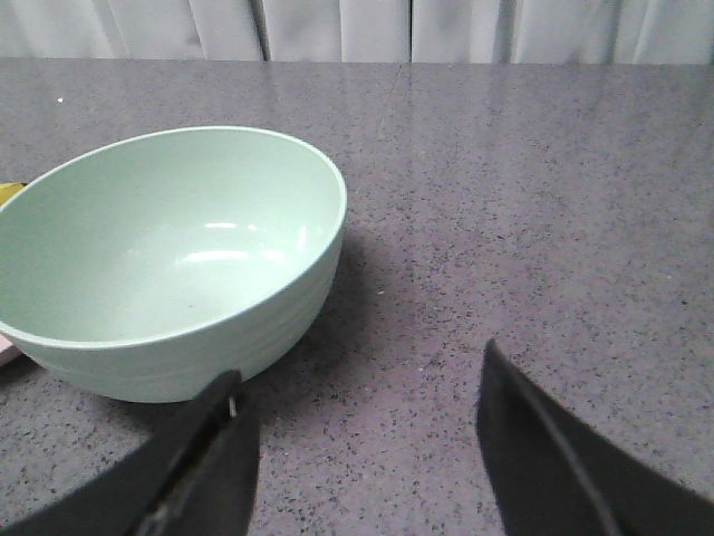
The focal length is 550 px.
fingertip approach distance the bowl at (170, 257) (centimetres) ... 27
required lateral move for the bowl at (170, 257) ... left
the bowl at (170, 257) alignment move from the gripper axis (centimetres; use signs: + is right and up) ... -13, -7
